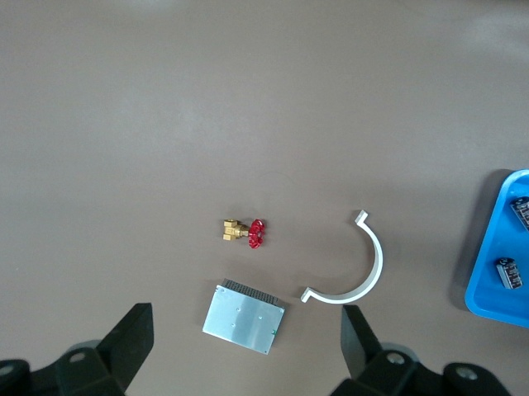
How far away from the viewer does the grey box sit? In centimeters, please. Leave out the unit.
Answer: 58.1
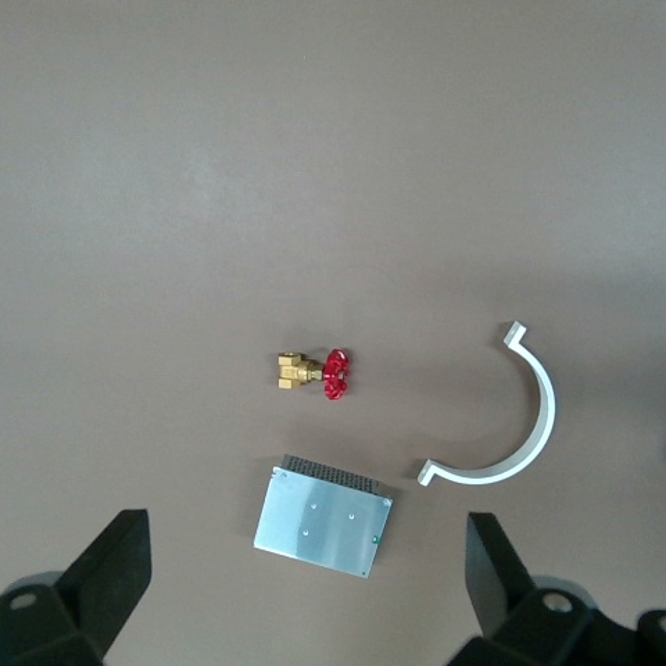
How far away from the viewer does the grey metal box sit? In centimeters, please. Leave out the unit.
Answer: 57.0
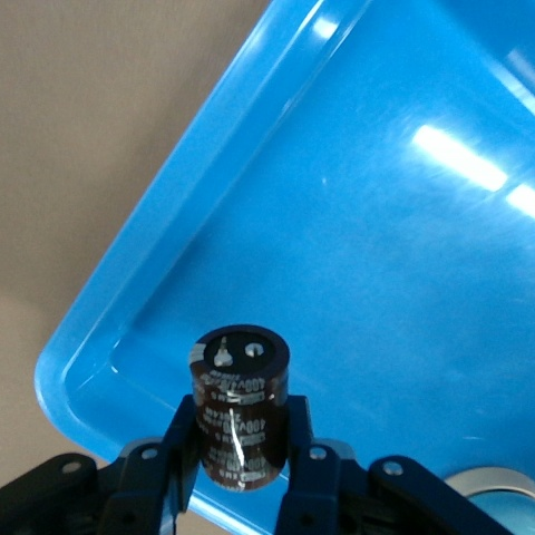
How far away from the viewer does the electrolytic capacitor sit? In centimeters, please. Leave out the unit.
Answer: 12.6
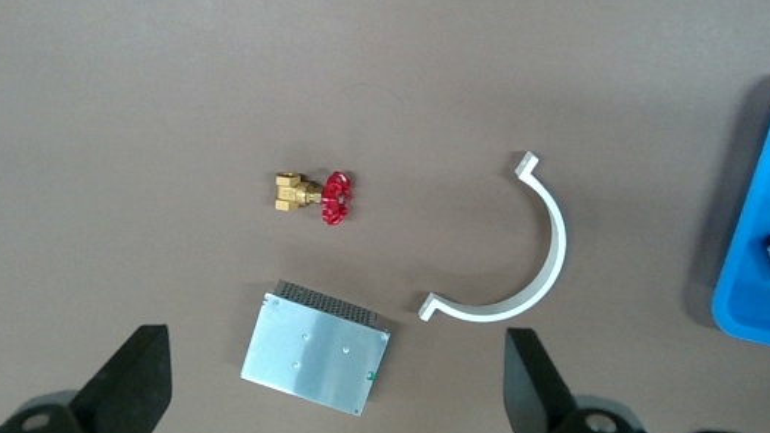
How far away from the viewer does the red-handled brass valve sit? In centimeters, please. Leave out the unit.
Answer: 55.4
